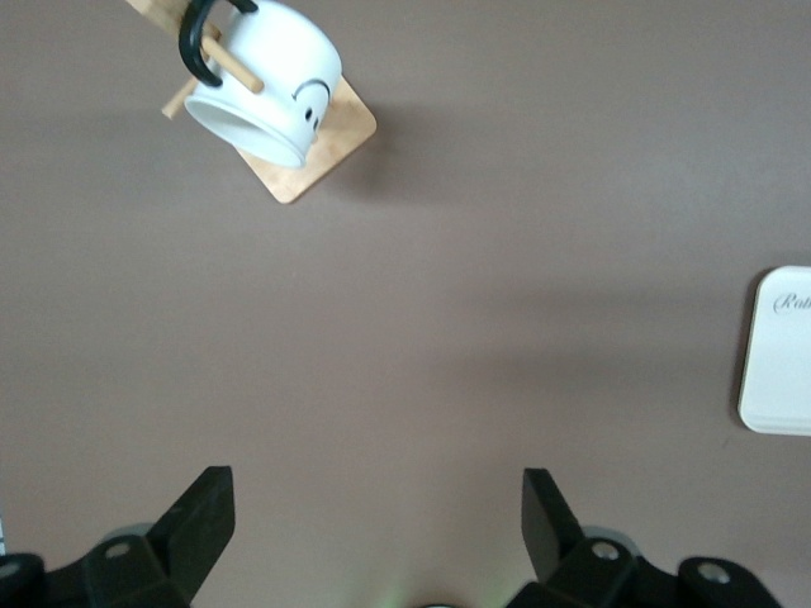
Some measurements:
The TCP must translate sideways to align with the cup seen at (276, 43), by 0.081 m left.
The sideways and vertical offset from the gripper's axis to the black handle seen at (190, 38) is 0.126 m left and 0.217 m up.
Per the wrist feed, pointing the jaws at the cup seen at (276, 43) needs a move up.
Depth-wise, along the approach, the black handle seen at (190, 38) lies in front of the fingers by 0.157 m.
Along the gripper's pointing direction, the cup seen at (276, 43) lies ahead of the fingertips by 0.191 m.
